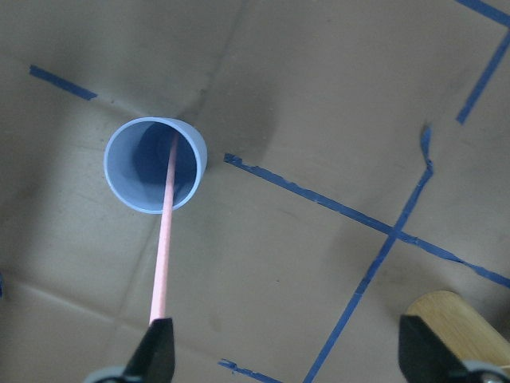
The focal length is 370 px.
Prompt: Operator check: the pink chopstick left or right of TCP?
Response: left

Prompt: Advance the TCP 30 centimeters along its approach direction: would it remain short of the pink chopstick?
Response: no

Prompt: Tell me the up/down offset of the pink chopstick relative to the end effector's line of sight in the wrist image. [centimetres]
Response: 0.9 centimeters up

